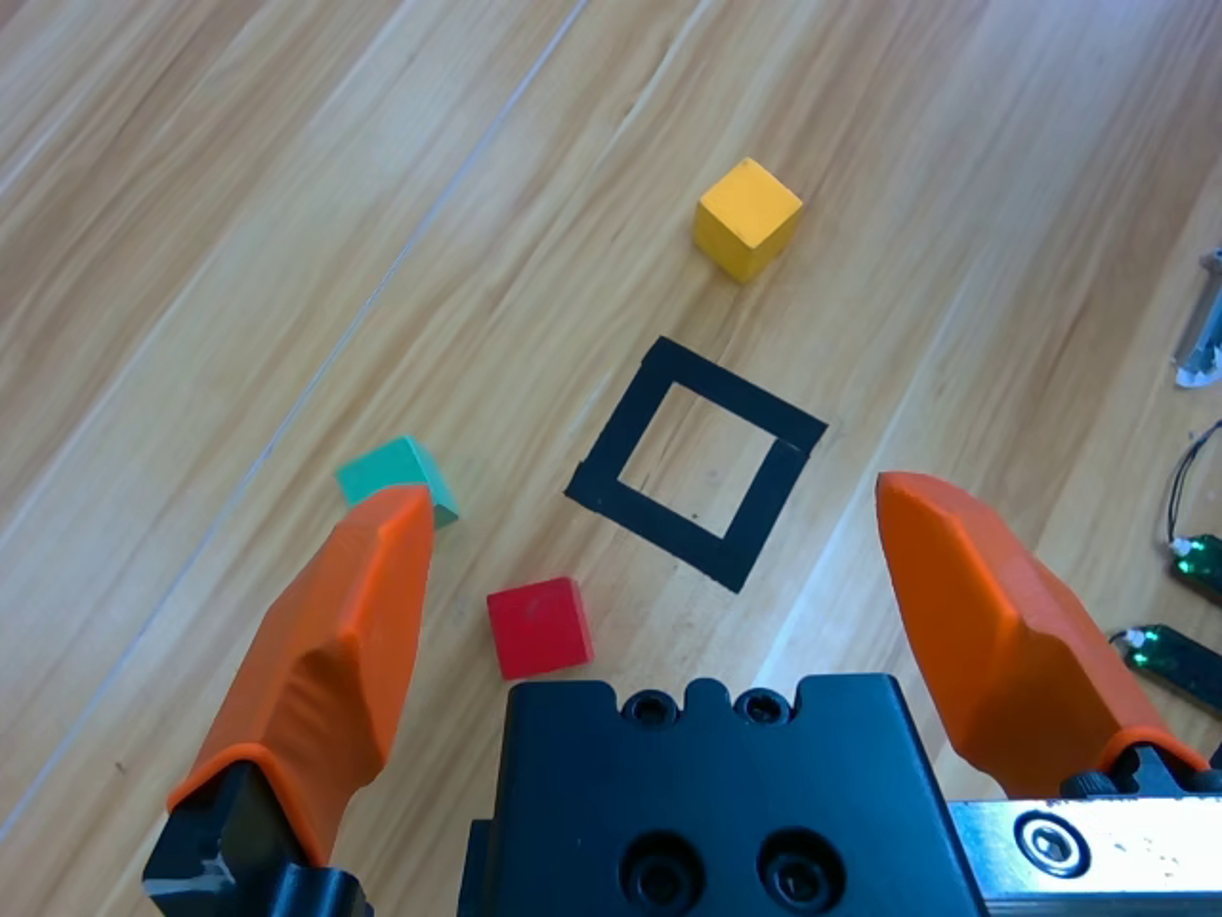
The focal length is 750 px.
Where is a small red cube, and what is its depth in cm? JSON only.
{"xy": [541, 631], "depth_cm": 33.9}
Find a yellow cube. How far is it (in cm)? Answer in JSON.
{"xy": [749, 211], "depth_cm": 38.4}
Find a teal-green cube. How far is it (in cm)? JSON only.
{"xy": [396, 463], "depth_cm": 36.0}
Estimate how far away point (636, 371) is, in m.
0.407
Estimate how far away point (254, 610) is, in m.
0.387
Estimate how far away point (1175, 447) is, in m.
0.382
